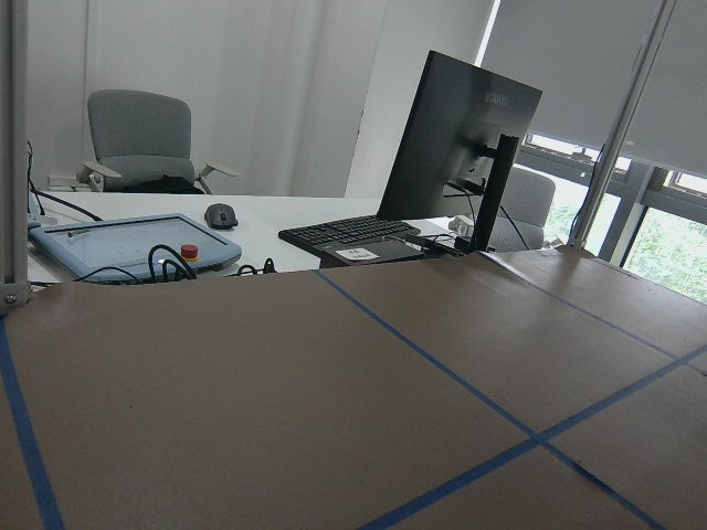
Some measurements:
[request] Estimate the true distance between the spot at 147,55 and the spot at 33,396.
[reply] 215.5 cm
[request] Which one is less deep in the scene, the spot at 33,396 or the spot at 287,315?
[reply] the spot at 33,396
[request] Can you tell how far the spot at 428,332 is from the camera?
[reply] 65.8 cm
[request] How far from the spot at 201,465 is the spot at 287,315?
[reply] 25.9 cm
